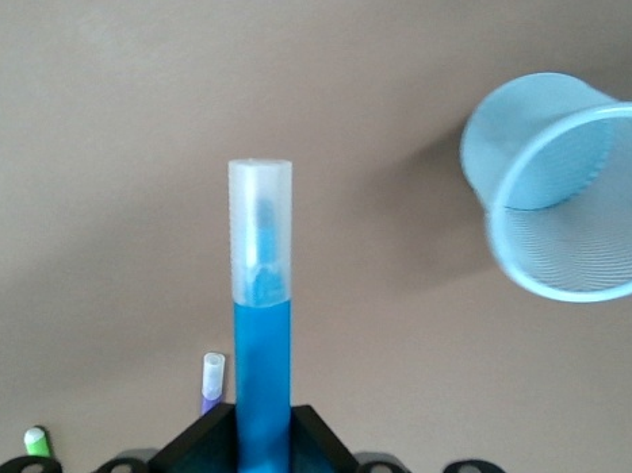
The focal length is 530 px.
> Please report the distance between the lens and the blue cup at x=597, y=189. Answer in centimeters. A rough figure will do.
30 centimeters
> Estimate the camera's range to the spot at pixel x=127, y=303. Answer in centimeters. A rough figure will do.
38 centimeters
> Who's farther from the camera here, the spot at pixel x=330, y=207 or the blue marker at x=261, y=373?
The spot at pixel x=330, y=207
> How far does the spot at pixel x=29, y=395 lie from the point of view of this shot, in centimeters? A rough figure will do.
44 centimeters
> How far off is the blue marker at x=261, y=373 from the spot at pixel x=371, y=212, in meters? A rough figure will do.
0.21 meters
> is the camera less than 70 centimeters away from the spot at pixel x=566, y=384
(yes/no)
Yes
